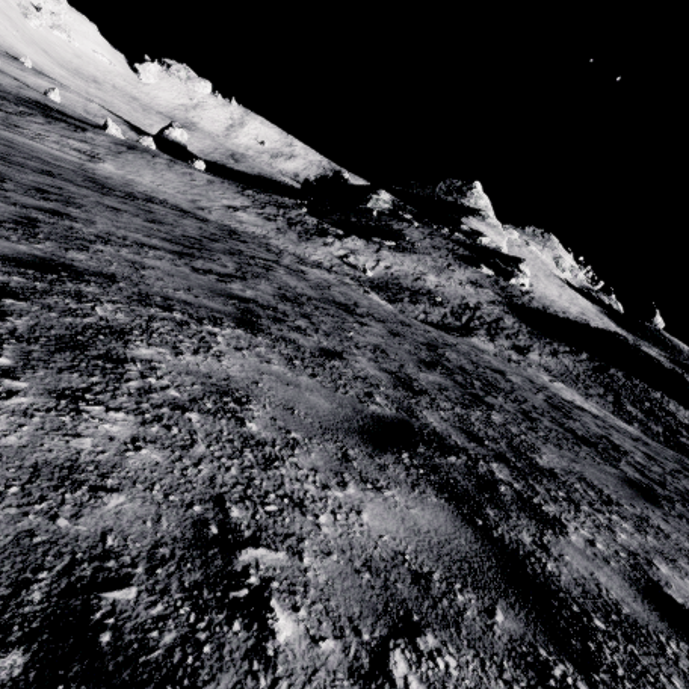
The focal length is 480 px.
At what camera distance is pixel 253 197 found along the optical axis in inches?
1438

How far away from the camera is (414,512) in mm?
2356

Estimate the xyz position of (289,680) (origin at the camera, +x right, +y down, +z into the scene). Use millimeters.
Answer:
(-125, 753, 1014)

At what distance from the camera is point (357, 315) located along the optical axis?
12.4 metres

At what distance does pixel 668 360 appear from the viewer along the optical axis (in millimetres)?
39409

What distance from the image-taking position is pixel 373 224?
54666 millimetres

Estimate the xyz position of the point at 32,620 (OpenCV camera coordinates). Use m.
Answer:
(-0.61, 0.53, 0.86)

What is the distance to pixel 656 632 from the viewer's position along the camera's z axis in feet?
7.58

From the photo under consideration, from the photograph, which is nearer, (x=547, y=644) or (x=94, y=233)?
(x=547, y=644)

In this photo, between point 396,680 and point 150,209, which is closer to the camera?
point 396,680

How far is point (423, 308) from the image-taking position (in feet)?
91.9

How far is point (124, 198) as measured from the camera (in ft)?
49.9

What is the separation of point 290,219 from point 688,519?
32.2 metres

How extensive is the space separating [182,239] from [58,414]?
34.6 feet

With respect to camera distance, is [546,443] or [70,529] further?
[546,443]

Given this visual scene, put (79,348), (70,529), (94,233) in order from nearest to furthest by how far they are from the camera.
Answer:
(70,529), (79,348), (94,233)

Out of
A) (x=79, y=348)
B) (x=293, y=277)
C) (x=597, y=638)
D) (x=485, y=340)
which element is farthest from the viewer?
(x=485, y=340)

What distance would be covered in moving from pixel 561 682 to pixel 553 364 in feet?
90.7

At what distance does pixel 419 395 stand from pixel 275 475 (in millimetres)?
4020

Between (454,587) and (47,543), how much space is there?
143 centimetres

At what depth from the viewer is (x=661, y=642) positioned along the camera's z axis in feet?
7.29

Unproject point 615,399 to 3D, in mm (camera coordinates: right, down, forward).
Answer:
(13402, 2841, 24835)

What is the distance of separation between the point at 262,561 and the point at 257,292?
24.5 feet
